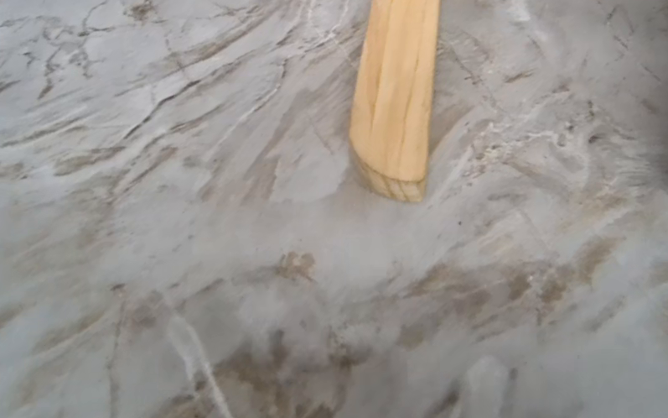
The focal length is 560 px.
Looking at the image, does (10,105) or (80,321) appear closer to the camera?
(80,321)

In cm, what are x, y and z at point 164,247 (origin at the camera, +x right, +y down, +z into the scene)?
(-5.7, 1.1, 20.1)

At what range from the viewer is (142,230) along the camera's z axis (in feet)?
0.68

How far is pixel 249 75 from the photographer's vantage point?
0.24 m

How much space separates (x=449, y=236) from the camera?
18.7 cm

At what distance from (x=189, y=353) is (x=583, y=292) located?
0.398 ft

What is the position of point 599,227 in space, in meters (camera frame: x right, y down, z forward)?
(0.088, 0.005, 0.181)

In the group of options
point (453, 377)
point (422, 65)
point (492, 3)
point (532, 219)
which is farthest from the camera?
point (492, 3)

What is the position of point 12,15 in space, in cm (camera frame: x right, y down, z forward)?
(-15.8, -9.1, 28.3)

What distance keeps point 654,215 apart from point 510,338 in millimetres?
64

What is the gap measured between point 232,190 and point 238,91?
0.05 metres

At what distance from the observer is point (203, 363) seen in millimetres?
179

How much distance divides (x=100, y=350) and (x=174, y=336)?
0.075ft

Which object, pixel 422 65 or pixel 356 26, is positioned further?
pixel 356 26

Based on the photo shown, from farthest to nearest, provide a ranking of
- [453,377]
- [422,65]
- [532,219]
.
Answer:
[422,65] → [532,219] → [453,377]

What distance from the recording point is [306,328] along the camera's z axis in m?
0.18

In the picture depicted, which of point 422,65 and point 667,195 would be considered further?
point 422,65

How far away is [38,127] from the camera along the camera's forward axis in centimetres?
24.0

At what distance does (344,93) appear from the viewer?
8.84 inches

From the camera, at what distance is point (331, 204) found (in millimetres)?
200

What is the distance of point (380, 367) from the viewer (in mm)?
170

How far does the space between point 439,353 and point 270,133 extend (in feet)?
0.33

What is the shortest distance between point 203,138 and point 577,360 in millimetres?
150
